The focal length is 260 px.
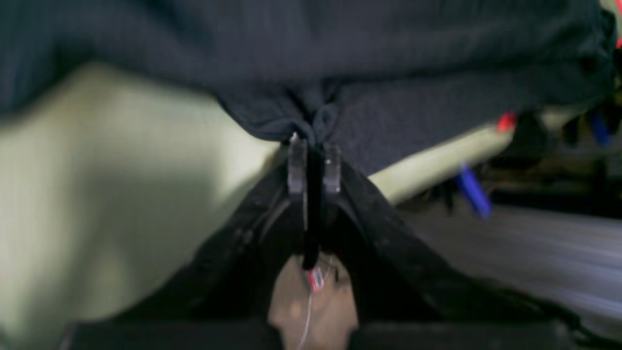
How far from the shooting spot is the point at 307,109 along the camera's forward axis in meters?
0.127
